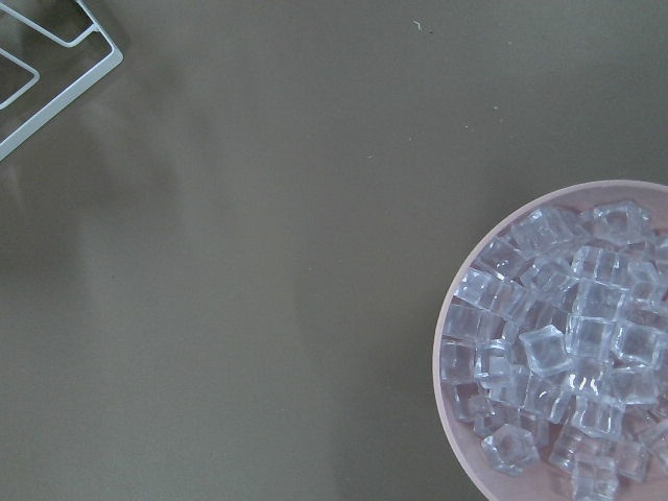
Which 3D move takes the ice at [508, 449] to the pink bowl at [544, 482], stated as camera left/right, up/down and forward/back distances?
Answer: right by 2.3 cm / down by 2.2 cm / forward by 0.4 cm
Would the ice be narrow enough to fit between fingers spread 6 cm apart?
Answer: yes
